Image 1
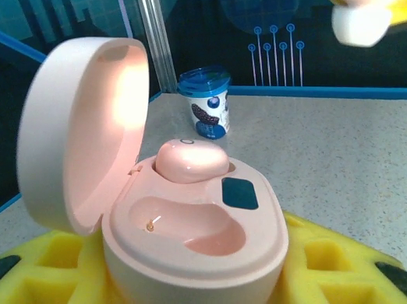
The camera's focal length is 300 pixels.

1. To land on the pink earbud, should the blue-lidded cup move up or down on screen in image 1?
down
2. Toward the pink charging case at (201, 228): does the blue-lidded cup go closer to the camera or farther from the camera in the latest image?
closer
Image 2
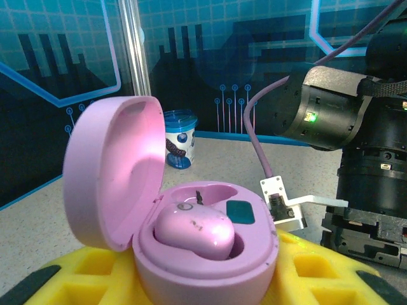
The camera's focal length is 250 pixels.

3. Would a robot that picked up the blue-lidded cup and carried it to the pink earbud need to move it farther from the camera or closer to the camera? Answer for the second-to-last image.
closer
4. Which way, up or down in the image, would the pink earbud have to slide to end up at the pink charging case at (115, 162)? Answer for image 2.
up
